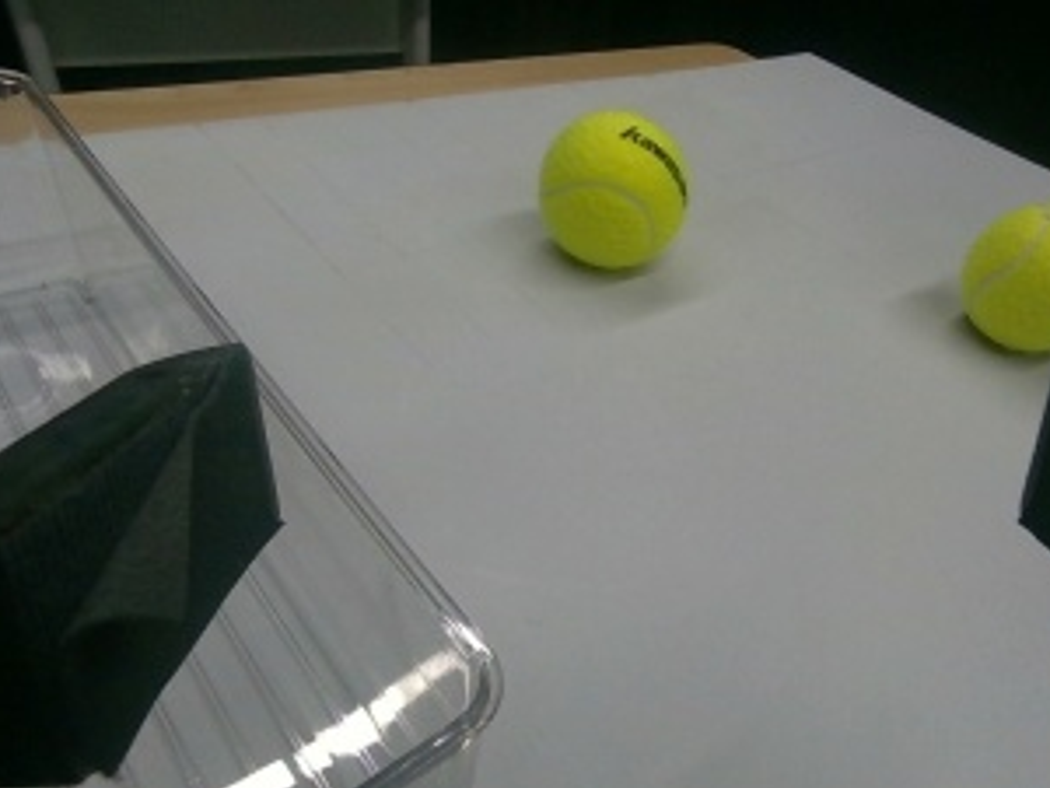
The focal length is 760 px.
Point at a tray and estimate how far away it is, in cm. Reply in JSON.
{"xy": [320, 716], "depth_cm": 17.5}
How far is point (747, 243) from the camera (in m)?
0.394
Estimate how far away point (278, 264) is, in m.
0.305
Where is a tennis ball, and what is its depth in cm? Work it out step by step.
Position in the image: (614, 176)
Edges: (614, 113), (614, 267)
Apparent span = 267 - 113 = 154 px
True span: about 6.3 cm
Depth = focal length * true span / apparent span = 760 * 6.3 / 154 = 31.1 cm
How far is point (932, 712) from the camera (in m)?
0.206
